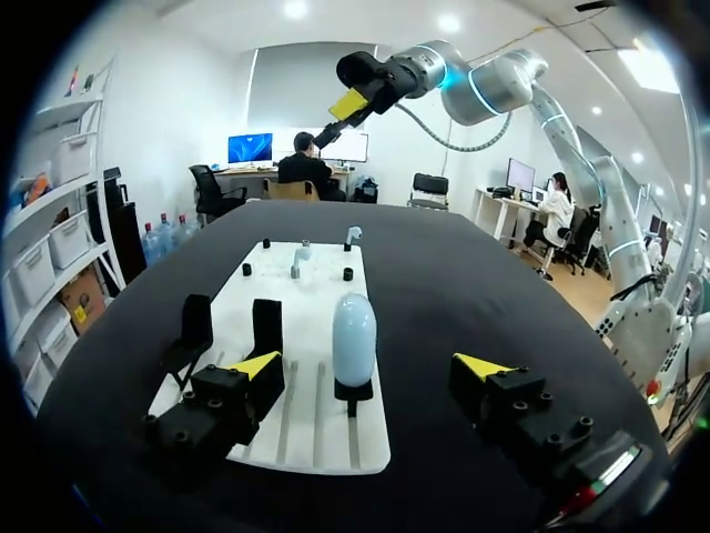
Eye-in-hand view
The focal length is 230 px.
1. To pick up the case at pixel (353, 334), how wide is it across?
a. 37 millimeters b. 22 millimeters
b.
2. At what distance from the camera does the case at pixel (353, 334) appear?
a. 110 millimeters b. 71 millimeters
a.
